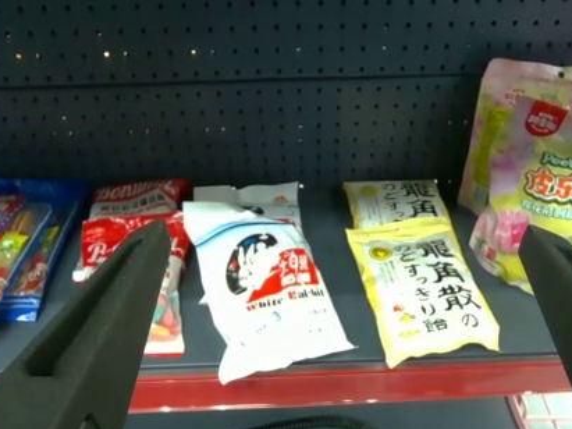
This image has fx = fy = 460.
[INFO] the white candy bag at (266, 279) grip opening: 0.117 m.
[INFO] the pink-green pouch at (560, 153) ↔ the white candy bag at (266, 279) distance: 0.320 m.
[INFO] the white candy bag at (266, 279) z-depth: 0.472 m.
